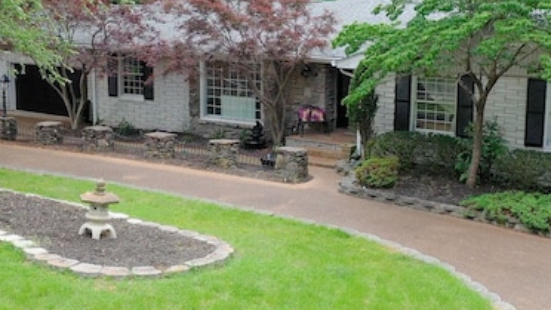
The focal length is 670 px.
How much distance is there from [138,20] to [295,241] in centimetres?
964

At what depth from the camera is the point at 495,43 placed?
985cm

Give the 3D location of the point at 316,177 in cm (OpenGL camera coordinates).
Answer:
(83, -44, -1358)

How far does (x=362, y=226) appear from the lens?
10135 millimetres

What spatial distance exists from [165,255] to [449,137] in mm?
7602

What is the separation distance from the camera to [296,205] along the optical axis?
11240mm

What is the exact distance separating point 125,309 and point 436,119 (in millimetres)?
9322

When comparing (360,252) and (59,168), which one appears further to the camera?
(59,168)

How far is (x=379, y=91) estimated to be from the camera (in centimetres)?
1415

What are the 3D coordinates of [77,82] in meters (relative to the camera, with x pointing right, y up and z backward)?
(-6.09, 2.24, -20.81)

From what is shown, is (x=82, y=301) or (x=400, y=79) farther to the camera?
(x=400, y=79)

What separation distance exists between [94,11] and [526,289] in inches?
491

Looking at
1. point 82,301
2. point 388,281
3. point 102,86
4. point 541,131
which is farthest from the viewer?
point 102,86

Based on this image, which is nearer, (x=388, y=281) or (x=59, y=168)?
(x=388, y=281)

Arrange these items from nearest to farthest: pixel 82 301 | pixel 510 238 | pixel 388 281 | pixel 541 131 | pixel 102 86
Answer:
pixel 82 301, pixel 388 281, pixel 510 238, pixel 541 131, pixel 102 86

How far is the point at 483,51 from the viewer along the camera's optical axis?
32.3 feet

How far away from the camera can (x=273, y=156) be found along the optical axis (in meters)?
14.7

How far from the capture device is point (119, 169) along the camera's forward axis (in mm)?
13803

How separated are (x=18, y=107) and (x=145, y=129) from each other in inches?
247

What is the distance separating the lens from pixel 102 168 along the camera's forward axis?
13907mm

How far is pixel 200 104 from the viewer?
1801cm

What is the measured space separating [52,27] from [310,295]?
9997 mm

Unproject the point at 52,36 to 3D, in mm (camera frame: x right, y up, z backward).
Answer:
(-4568, 2435, -13822)
